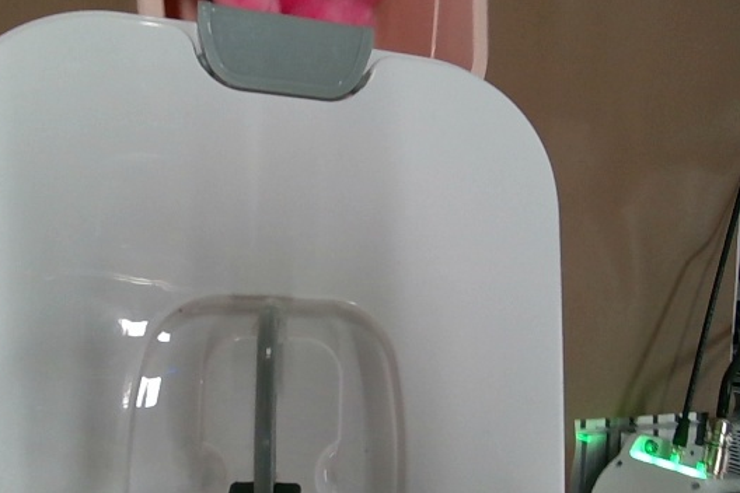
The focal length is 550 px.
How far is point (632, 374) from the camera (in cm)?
63.2
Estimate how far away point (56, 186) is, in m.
0.173
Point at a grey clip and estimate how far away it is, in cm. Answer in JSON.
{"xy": [259, 52], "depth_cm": 18.0}
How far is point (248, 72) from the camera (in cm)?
18.1
